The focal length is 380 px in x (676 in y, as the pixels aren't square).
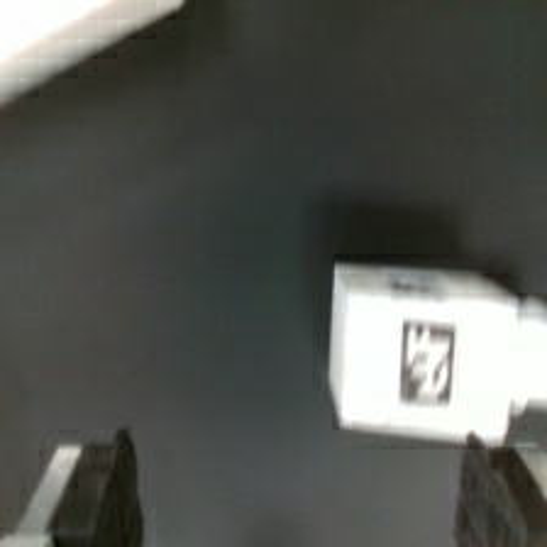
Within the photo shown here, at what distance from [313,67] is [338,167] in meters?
0.03

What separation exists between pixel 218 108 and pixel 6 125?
0.300ft

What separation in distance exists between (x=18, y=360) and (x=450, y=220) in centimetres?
19.6

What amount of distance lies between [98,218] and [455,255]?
0.16 meters

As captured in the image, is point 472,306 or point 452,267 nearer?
point 472,306

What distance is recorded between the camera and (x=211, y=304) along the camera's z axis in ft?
0.57

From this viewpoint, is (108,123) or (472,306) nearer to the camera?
(472,306)

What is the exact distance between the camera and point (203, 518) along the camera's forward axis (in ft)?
0.60

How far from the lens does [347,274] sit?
160 millimetres

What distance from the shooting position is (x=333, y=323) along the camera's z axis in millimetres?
169

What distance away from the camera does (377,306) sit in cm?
14.1

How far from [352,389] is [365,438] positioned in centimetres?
4.1

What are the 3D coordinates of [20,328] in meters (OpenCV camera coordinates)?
(-0.115, 0.015, 0.174)

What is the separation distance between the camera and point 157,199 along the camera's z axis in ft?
0.55

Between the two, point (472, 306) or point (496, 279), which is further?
point (496, 279)

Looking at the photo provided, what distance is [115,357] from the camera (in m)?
0.17

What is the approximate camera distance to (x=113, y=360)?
0.17 meters

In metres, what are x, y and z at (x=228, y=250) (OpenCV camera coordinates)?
(-0.022, -0.005, 0.170)

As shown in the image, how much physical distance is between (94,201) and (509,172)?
7.05 inches

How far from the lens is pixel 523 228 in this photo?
0.17 metres

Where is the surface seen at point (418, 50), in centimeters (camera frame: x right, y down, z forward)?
(5.9, -5.1, 16.1)
